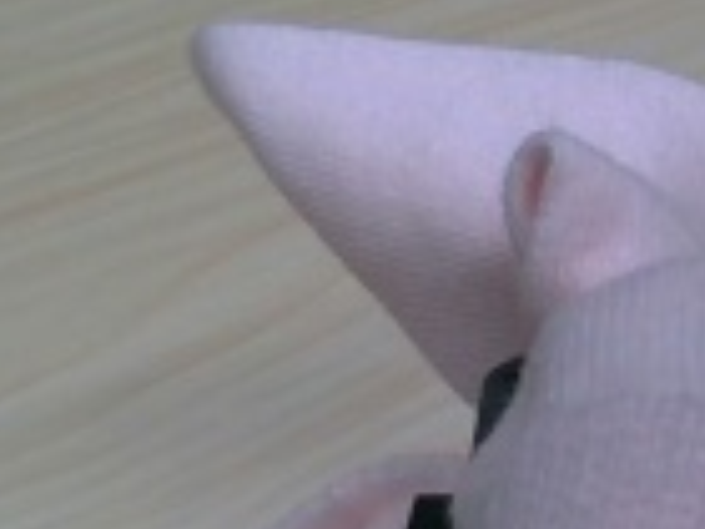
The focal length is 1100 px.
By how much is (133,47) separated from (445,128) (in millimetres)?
198

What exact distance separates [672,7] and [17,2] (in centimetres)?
17.6

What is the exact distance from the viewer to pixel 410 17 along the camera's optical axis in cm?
30.7

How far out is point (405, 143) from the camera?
0.412ft

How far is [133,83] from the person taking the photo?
29.8 cm

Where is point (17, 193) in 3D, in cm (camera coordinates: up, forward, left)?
(1.5, 27.5, 7.4)

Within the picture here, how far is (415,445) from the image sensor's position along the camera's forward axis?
21.6 cm

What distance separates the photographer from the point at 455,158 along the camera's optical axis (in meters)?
0.123

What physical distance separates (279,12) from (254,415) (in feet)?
0.428

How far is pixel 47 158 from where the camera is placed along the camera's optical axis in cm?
28.1

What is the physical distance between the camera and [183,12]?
315mm

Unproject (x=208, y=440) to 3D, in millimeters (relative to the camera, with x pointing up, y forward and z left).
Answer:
(-35, 222, 27)

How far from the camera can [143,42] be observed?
30.8cm

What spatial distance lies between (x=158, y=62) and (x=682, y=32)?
5.42 inches

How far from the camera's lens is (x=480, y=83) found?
128 mm

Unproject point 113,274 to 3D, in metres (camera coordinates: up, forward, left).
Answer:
(-0.003, 0.254, 0.050)

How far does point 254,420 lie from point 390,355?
0.031 meters
